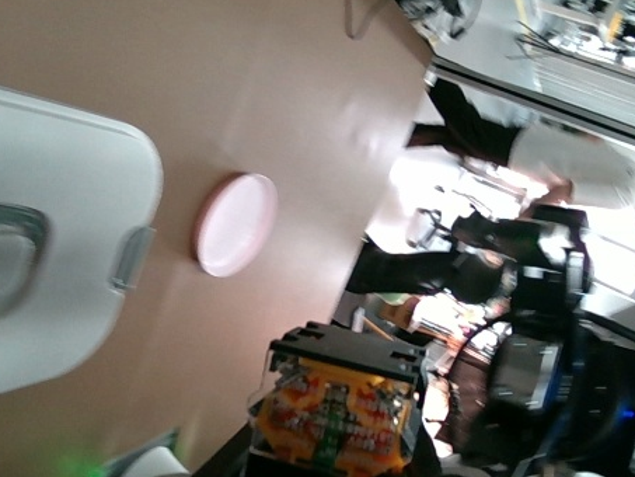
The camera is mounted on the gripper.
What's the depth of the switch located at x=332, y=418 in this frame, in mm? Answer in a sentence.
Answer: Its depth is about 111 millimetres.
What is the true 3D distance from the switch located at x=332, y=418 to the spot at x=118, y=347, in mm? Tell me briefly.
Answer: roughly 782 millimetres
So how much further back is the spot at x=317, y=194 than the spot at x=118, y=347, then, in mm? Answer in a sentence.
Answer: It's 361 millimetres deeper.
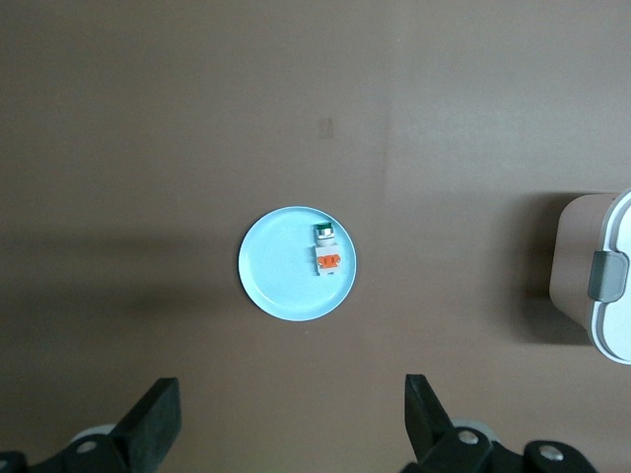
What's the depth of the blue plate located at x=281, y=276 in this frame, in mm? Answer in a sentence.
Answer: Its depth is about 619 millimetres.
What is the true 3D distance from the blue plate located at x=281, y=276 to the spot at x=41, y=371, in mm? Tell me briefly.
Answer: roughly 442 millimetres
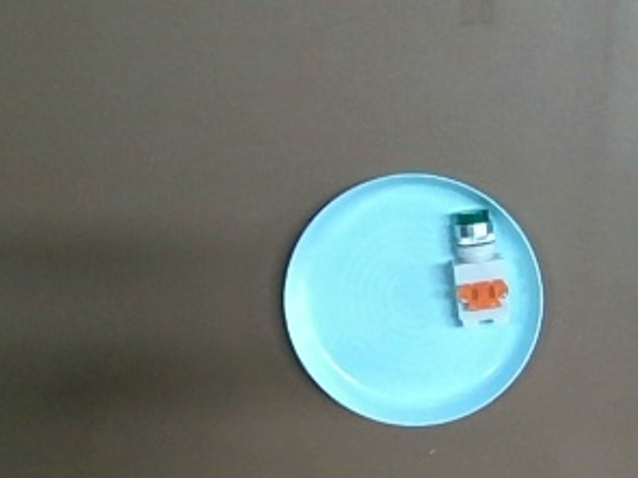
What's the depth of the spot at x=405, y=323 in this frame, in mm? Answer in a sentence.
Answer: Its depth is about 615 millimetres.
What is the true 3D distance from the blue plate located at x=390, y=342 to the spot at x=567, y=27, in mm? Tell me briefly.
Answer: roughly 260 millimetres
